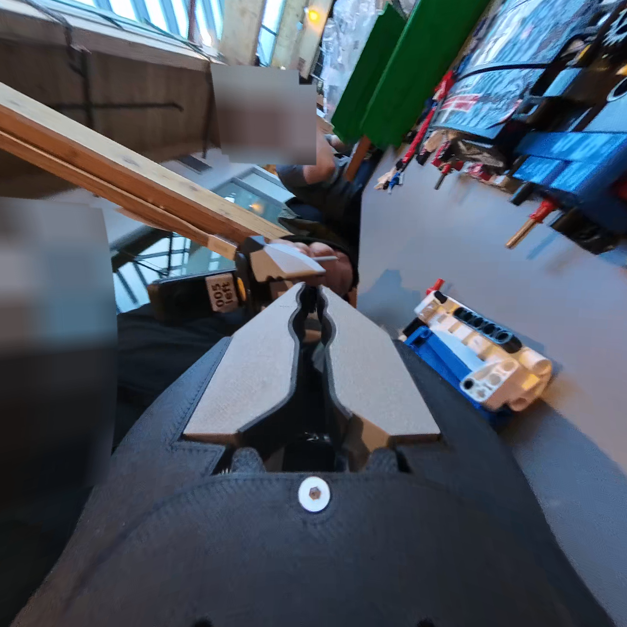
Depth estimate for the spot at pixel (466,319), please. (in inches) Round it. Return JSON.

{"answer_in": 5}

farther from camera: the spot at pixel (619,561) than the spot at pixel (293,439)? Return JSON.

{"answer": false}

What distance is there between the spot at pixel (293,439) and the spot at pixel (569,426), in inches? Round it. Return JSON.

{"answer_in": 11}

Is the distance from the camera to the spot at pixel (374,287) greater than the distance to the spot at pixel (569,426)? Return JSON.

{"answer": true}

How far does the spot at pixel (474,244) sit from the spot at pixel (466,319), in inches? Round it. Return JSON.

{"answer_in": 3}

